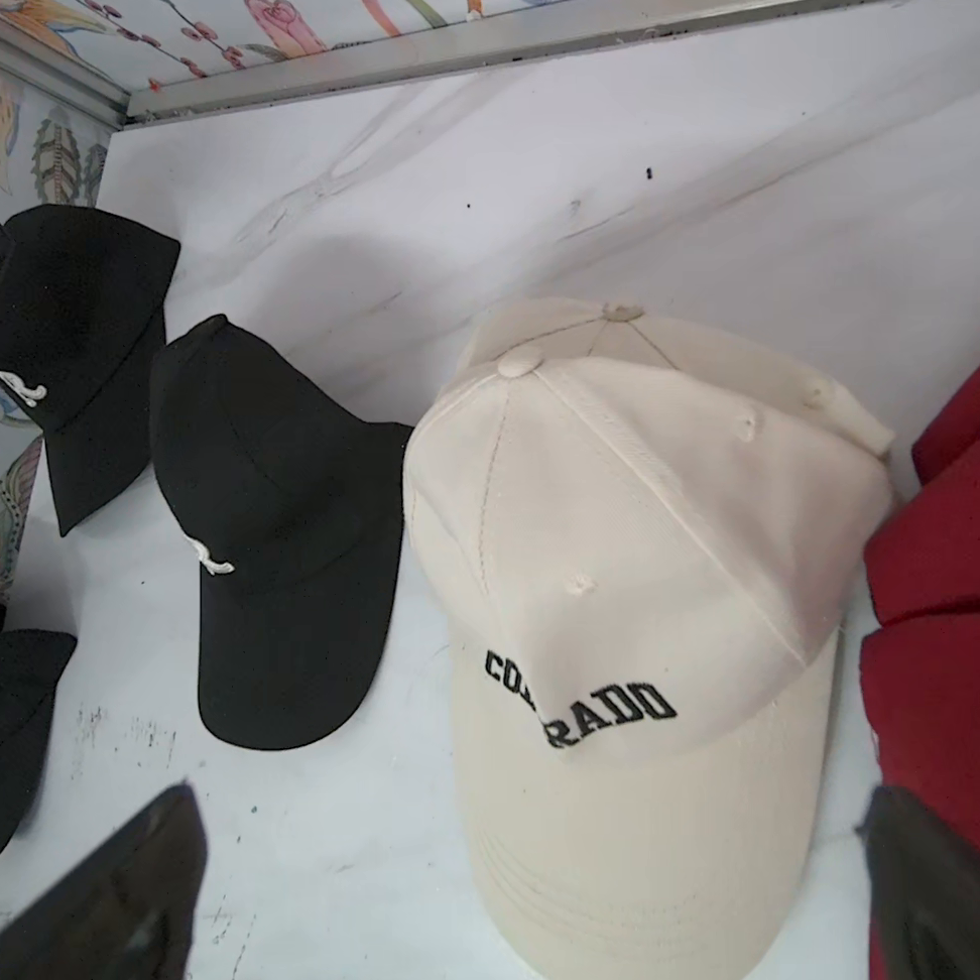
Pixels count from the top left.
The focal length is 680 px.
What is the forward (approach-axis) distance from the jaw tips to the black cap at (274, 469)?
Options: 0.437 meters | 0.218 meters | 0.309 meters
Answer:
0.218 meters
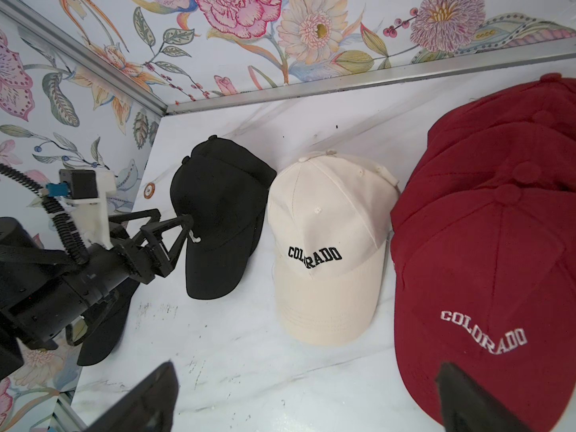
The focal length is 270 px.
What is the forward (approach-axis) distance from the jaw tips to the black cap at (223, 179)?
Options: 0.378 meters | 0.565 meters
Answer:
0.378 meters
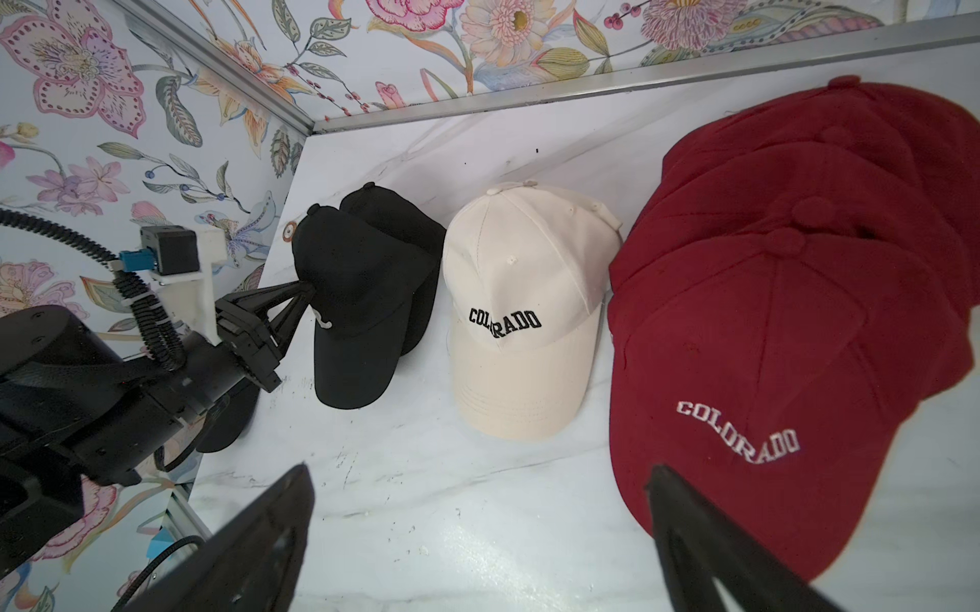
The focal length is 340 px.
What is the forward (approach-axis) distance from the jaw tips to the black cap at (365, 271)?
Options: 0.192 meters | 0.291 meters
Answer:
0.291 meters
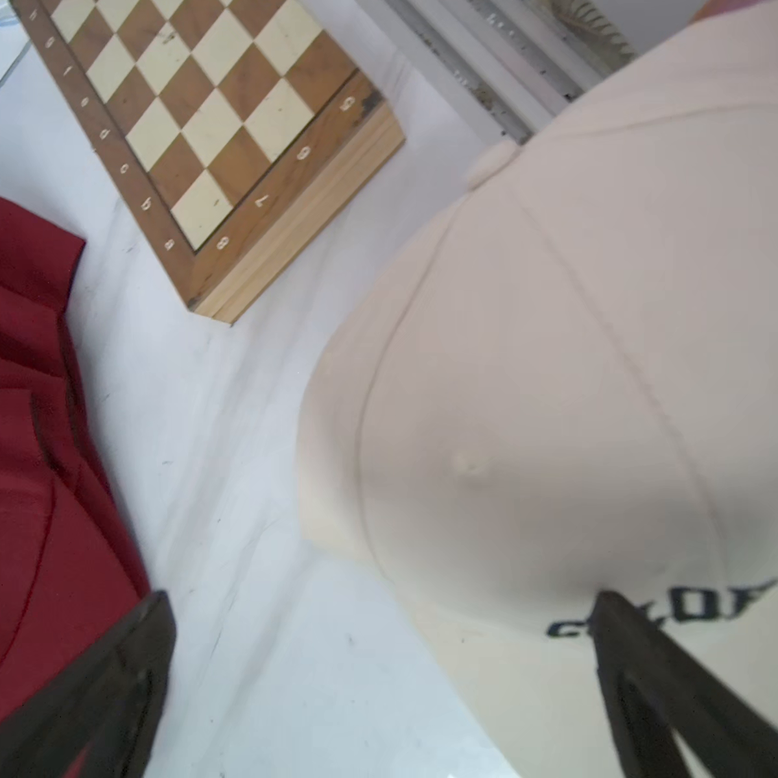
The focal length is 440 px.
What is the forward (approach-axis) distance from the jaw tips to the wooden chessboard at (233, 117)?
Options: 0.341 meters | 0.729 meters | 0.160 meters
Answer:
0.160 meters
